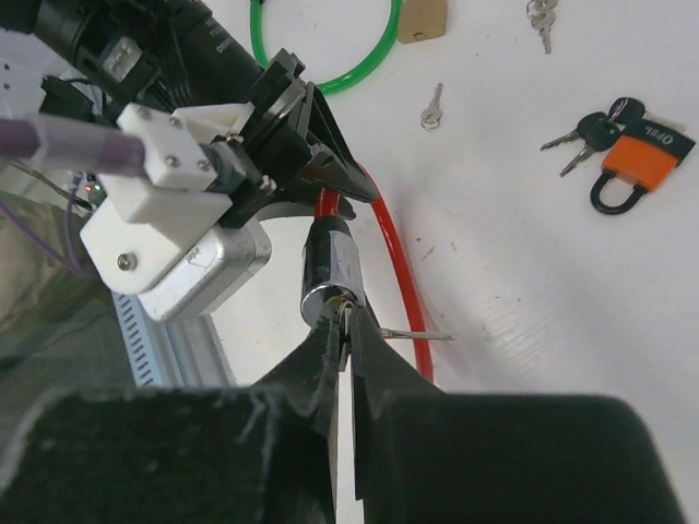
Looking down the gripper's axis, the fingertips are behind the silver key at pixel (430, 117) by 29cm.
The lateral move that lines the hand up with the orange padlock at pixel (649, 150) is 22cm to the right.
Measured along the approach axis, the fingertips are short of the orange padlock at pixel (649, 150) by 18cm.
